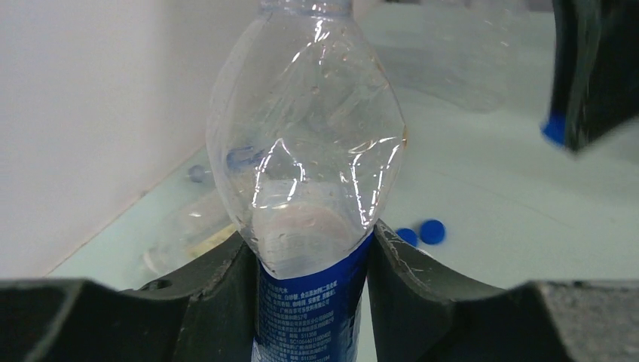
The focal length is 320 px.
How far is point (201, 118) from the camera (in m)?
0.673
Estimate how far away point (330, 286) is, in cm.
9.6
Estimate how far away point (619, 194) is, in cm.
35.7
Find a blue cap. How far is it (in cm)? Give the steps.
Pixel: (431, 230)
Opposite edges: (432, 219), (432, 244)
Apparent span = 244 - 219 = 25 px
Real span ~ 3.0 cm
Depth = focal length * real span / apparent span = 320 * 3.0 / 25 = 38.4 cm
